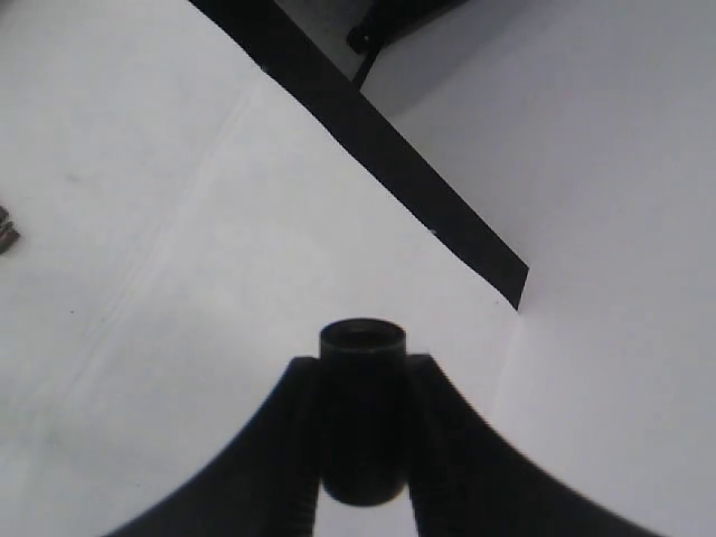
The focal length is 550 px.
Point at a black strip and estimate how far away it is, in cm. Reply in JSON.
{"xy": [369, 147], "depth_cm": 50.6}
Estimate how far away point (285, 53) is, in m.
0.457
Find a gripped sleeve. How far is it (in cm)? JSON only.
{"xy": [360, 430], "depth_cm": 11.0}
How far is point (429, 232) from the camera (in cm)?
54.5
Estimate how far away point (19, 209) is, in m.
0.321
